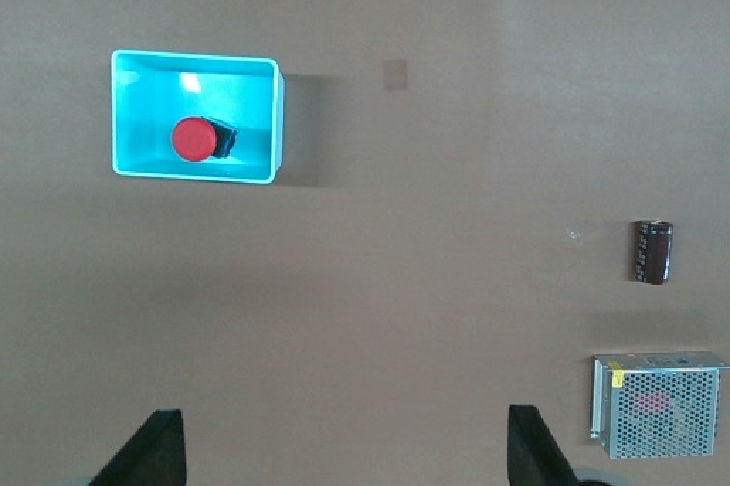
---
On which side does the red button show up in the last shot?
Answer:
left
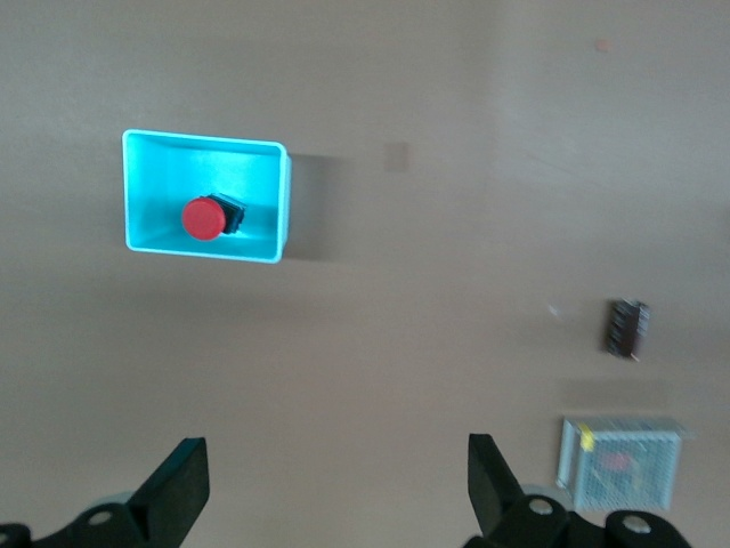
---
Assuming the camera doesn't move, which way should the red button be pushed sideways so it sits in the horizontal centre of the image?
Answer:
right
